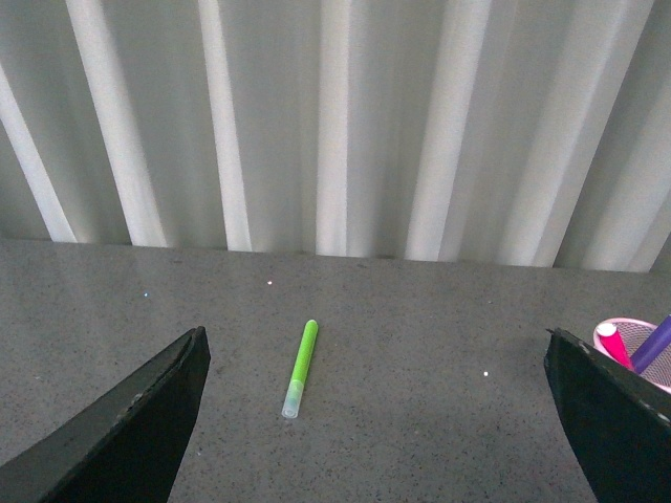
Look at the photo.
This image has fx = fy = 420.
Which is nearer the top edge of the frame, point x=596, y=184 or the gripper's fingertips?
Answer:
Point x=596, y=184
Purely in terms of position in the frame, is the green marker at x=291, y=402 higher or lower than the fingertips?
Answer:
Lower
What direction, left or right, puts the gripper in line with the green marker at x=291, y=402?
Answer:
Left
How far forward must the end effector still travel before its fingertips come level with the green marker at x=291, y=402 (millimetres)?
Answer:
215 millimetres
